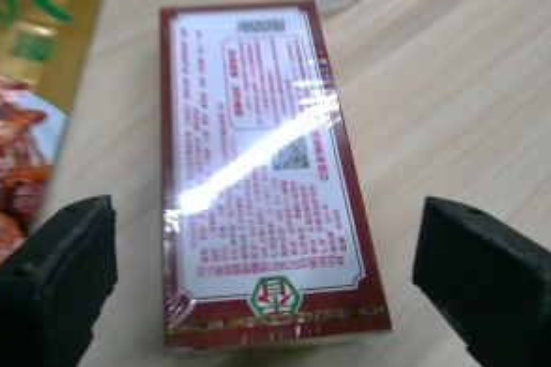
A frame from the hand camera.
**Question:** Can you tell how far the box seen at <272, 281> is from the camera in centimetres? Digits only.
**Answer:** 10.8

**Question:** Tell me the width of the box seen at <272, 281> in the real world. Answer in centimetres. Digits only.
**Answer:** 5.7

